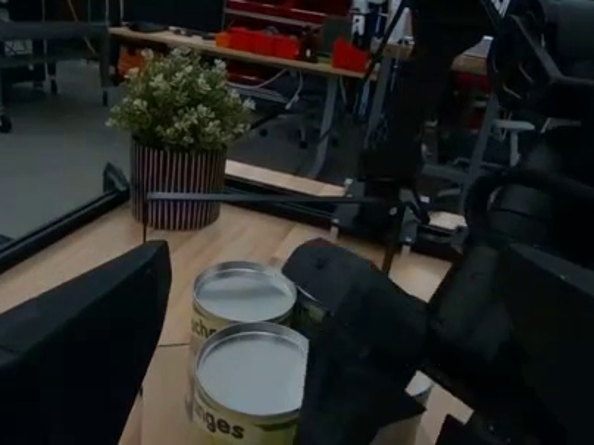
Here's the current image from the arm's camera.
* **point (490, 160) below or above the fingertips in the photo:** above
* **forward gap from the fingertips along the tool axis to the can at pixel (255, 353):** 11.8 cm
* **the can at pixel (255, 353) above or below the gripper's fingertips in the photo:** below
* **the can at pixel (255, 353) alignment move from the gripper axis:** left: 3.6 cm / down: 12.1 cm
